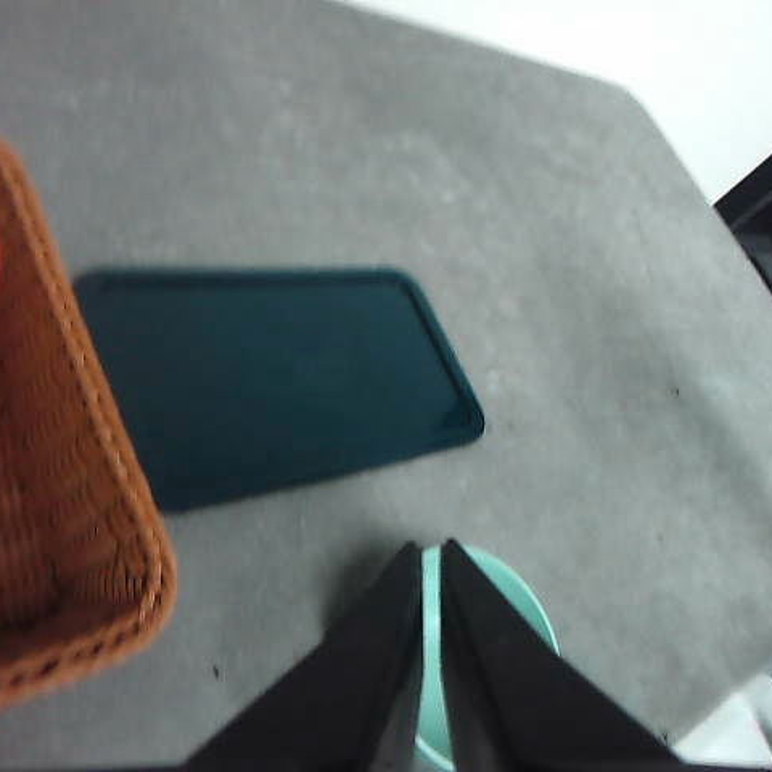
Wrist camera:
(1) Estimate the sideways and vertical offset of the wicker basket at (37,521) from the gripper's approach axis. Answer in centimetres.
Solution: 19.0 cm left, then 11.2 cm down
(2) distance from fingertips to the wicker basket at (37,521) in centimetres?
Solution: 29.9 cm
